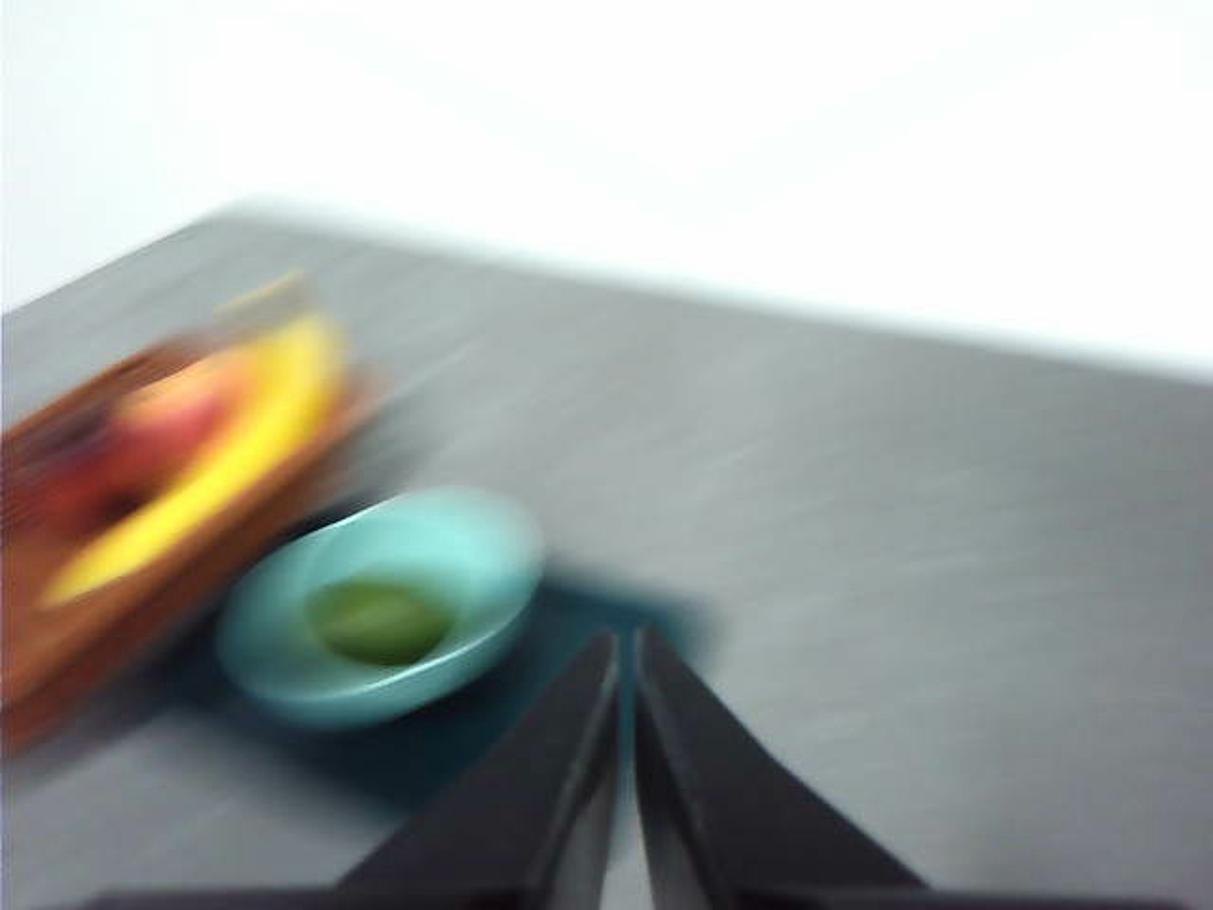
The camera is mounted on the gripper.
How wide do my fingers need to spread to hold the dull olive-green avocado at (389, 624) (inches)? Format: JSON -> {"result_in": 2.8}
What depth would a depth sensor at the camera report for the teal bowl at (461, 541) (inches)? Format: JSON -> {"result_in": 18.3}
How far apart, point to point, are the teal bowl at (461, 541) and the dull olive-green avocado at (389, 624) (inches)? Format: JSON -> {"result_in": 2.3}
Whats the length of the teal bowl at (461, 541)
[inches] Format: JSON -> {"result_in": 7.1}
